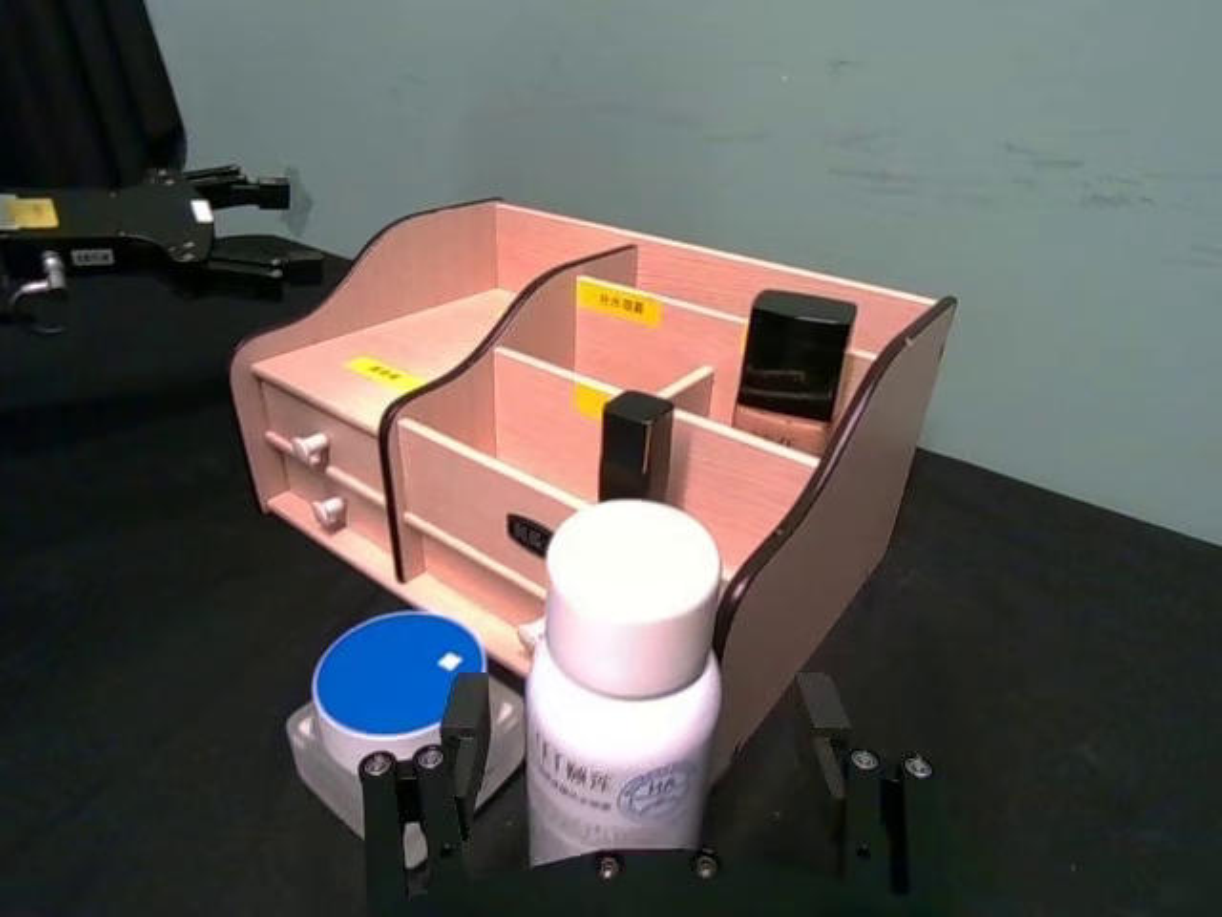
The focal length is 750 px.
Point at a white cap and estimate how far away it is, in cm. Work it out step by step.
Position in the image: (634, 564)
Edges: (630, 696), (635, 501)
Size in the image = √((635 - 630)² + (696 - 501)²) = 195 px
Actual size ≈ 4.1 cm
Distance from the camera = focal length × actual size / size in the image = 750 × 4.1 / 195 = 15.8 cm
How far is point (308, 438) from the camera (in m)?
0.347
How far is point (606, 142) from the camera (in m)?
0.570
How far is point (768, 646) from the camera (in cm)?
26.0
